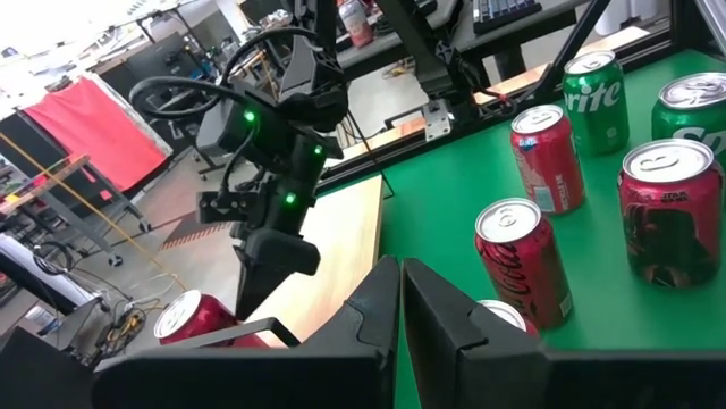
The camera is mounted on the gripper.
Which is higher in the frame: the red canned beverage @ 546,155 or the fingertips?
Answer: the red canned beverage @ 546,155
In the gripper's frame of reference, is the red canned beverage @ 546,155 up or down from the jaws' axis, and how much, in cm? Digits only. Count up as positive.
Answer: -3
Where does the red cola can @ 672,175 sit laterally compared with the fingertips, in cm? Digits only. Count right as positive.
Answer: 21
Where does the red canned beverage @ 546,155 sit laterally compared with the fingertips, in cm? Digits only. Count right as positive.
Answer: 18
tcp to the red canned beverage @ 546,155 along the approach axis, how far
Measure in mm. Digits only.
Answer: 299
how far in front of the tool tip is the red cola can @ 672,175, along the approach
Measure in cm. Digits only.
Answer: 16
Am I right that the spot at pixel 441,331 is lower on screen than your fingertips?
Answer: yes
